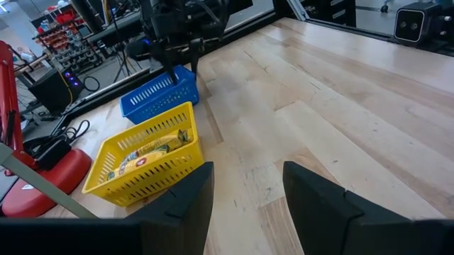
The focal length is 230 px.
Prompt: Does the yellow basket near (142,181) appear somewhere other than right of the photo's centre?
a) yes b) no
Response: a) yes

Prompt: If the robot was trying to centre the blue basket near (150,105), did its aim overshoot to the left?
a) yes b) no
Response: b) no

